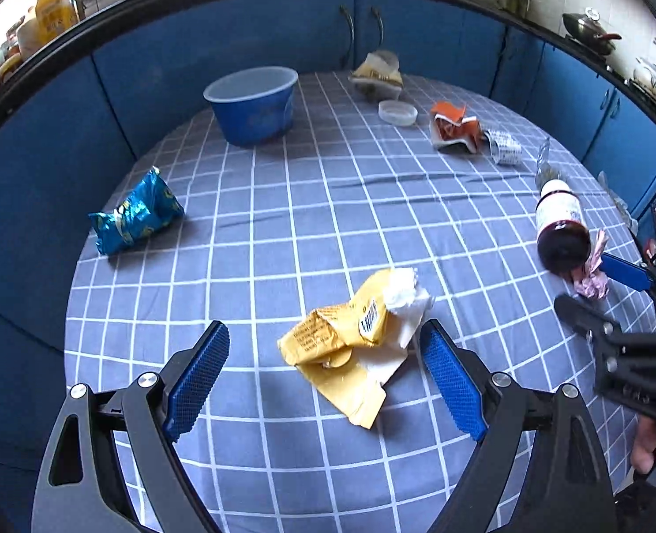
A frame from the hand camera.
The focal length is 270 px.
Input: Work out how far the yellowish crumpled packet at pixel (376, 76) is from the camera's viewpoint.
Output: 25.5 centimetres
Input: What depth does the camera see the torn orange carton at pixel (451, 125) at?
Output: 20.5 centimetres
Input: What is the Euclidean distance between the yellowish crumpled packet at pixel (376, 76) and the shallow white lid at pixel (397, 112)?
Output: 6.2 centimetres
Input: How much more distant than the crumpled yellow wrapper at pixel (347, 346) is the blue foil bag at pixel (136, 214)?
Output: 2.8 centimetres
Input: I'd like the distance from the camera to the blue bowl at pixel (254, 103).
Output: 18.2 centimetres
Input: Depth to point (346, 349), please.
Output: 12.1 centimetres
